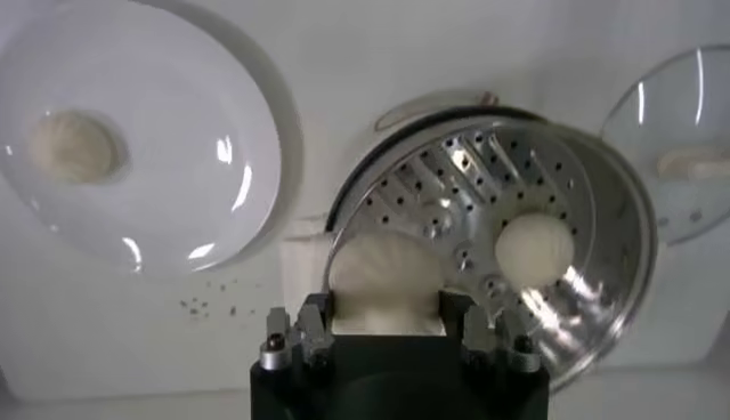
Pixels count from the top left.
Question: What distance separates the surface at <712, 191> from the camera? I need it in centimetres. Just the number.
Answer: 55.0

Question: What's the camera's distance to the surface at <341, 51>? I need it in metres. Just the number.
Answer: 0.439

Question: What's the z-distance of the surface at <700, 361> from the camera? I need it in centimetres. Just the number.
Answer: 69.9

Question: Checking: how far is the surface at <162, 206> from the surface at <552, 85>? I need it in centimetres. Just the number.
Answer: 52.8

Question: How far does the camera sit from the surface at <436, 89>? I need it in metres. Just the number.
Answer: 0.468

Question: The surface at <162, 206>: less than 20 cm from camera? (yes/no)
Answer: No.

